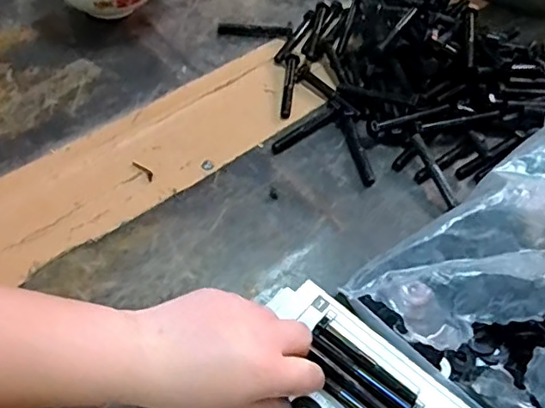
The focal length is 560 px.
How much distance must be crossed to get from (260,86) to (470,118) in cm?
20.6

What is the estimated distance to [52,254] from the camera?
0.445m

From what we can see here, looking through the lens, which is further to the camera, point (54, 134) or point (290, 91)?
point (290, 91)

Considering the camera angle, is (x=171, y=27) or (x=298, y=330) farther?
(x=171, y=27)

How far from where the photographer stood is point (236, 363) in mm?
294

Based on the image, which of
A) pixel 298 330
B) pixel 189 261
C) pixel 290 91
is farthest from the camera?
pixel 290 91

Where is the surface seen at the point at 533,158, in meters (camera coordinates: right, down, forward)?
(0.218, -0.037, 0.489)

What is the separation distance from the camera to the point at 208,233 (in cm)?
47.3

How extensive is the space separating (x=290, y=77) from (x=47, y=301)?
36.8cm

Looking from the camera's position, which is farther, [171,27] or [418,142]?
[171,27]

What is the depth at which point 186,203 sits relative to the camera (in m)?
0.487

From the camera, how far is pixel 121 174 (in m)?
0.499

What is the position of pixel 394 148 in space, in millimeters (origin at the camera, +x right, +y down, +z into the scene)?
(115, -52, 547)

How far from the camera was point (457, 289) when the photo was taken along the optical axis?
0.421 metres

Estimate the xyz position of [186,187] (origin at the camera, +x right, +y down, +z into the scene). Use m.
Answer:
(-0.077, -0.014, 0.497)

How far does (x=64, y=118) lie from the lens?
1.750ft

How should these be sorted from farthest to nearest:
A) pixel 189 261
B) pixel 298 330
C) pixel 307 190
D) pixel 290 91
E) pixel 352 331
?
pixel 290 91, pixel 307 190, pixel 189 261, pixel 352 331, pixel 298 330

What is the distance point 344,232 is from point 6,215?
286mm

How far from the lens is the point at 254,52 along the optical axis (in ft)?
2.007

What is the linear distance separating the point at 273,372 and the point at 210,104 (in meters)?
0.325

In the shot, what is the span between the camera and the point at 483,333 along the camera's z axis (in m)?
0.442

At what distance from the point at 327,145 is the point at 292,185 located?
62 millimetres

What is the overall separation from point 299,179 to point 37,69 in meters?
0.292
